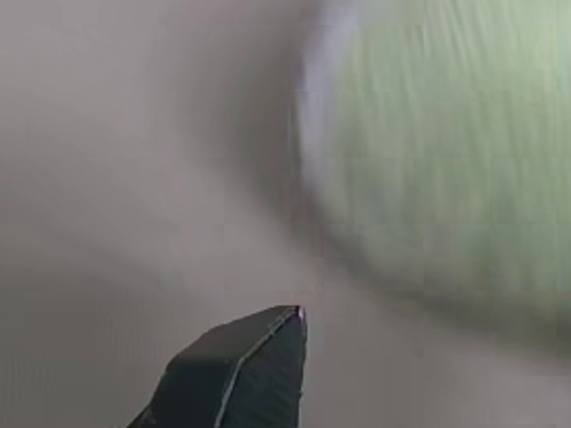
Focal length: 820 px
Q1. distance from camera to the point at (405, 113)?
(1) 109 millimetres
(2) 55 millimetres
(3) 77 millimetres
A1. 1

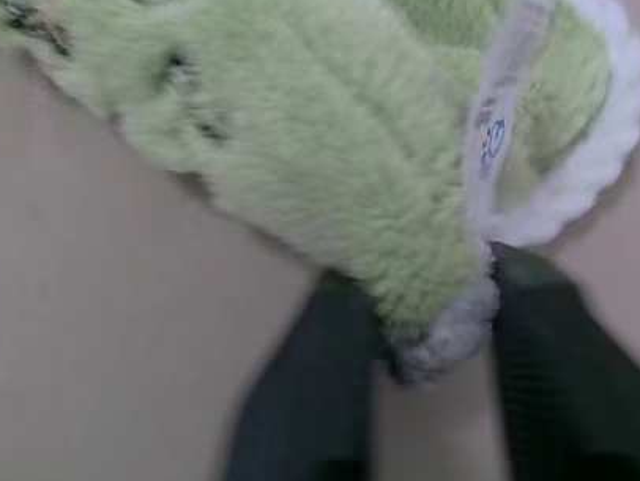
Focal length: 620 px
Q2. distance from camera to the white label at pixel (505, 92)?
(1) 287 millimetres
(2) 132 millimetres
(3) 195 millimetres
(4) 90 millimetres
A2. 4

